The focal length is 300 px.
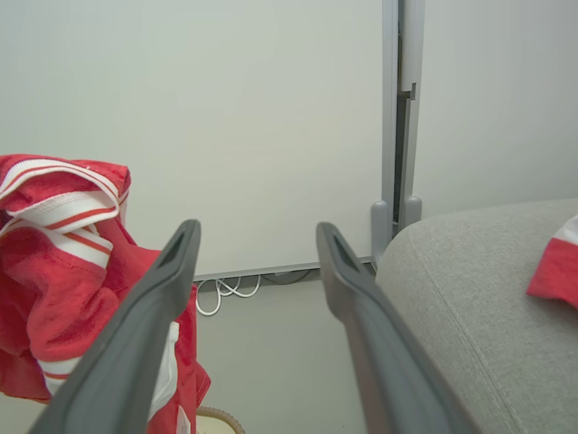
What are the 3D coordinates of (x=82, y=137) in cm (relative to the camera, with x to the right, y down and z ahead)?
(-48.3, -18.6, 63.6)

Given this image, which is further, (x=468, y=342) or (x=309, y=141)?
(x=309, y=141)

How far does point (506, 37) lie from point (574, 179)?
1.333 ft

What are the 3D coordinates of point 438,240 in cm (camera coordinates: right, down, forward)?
(19.5, 3.0, 40.2)

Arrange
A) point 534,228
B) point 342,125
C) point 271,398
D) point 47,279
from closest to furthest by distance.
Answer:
point 47,279
point 534,228
point 271,398
point 342,125

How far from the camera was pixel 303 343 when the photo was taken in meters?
0.692

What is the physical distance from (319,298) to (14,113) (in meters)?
0.877

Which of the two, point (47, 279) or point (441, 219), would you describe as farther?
point (441, 219)

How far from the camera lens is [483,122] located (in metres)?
0.670

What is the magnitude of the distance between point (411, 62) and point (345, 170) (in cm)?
25.3

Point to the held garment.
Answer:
(28,272)

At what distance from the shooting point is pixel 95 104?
0.605 metres

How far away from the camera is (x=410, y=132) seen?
67.6cm

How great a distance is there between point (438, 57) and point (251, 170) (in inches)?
17.76

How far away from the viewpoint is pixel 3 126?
61.1cm

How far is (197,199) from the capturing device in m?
0.722

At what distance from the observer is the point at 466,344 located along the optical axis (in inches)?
10.82

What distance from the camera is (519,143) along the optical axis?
696 millimetres
